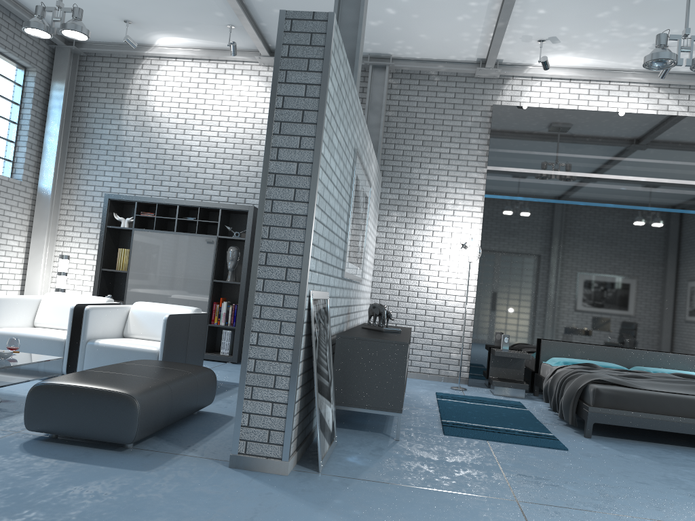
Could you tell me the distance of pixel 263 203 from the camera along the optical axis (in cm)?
326

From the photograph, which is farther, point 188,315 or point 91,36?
point 91,36

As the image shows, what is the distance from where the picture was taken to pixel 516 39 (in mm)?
6763

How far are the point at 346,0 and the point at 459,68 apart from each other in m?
3.01

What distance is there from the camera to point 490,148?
7.47 meters

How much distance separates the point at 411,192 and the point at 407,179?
0.57 feet

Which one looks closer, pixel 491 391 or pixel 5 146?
pixel 491 391

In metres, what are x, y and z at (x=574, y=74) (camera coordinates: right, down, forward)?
(2.76, -2.26, 7.31)

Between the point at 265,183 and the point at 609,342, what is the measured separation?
17.9 ft

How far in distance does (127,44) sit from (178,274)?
323 centimetres

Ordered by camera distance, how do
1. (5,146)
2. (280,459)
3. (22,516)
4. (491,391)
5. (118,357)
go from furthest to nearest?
(5,146)
(491,391)
(118,357)
(280,459)
(22,516)

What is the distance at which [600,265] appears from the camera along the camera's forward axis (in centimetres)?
722

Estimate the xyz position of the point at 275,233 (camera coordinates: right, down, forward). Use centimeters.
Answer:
(-39, -14, 325)

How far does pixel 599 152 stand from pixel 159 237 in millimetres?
5476

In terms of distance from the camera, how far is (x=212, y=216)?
305 inches

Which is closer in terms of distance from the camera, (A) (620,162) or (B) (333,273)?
(B) (333,273)

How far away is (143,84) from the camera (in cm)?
821

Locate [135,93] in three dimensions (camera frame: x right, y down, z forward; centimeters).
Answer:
(-290, -228, 822)

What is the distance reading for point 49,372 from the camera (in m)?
4.29

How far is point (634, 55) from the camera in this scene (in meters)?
6.87

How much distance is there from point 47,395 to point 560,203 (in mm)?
6026

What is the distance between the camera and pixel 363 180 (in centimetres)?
540

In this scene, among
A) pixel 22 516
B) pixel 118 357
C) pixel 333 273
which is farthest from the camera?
pixel 118 357
